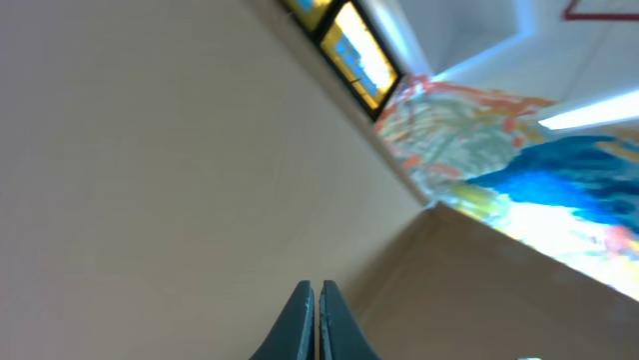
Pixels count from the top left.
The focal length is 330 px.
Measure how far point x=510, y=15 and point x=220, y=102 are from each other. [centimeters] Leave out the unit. 261.6
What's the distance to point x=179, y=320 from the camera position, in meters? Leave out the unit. 0.557
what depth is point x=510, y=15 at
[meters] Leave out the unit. 2.301
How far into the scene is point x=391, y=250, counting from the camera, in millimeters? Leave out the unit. 974
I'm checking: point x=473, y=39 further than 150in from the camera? no
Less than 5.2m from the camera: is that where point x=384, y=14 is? yes
